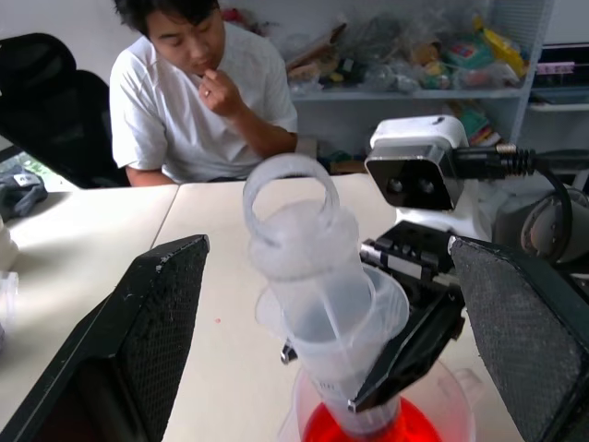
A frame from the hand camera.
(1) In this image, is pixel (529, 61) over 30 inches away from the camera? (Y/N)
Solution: Y
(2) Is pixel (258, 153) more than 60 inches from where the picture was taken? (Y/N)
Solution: N
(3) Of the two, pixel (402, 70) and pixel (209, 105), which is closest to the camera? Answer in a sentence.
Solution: That would be pixel (209, 105).
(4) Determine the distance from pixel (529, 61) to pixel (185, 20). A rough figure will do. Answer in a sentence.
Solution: It's about 51 inches.
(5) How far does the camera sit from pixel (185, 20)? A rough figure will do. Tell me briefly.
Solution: Approximately 27 inches.
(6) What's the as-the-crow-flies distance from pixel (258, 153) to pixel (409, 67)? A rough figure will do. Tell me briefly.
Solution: About 35 inches, straight-line.
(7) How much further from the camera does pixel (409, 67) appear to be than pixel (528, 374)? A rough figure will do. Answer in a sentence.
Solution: Pixel (409, 67) sits 54 inches further back.
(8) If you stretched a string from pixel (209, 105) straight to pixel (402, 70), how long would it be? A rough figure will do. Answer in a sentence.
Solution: I get 37 inches.
